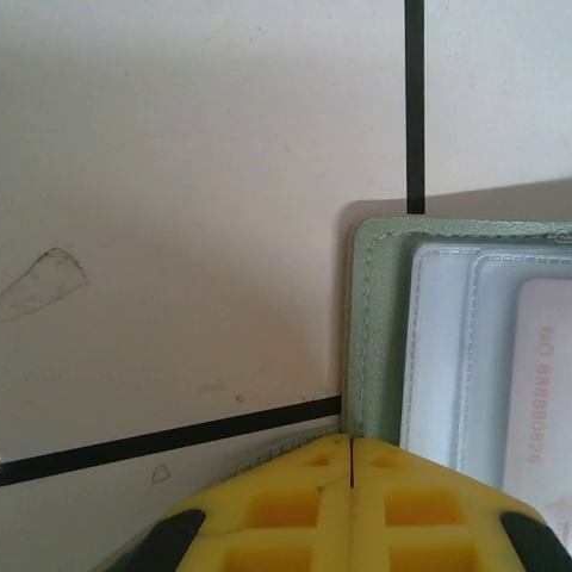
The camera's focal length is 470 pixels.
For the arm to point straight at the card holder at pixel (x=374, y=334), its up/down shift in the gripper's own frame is 1.0 inches up.
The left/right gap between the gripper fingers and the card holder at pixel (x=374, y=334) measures 0.2 inches to the right.
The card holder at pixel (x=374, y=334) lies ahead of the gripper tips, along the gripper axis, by 0.3 inches.
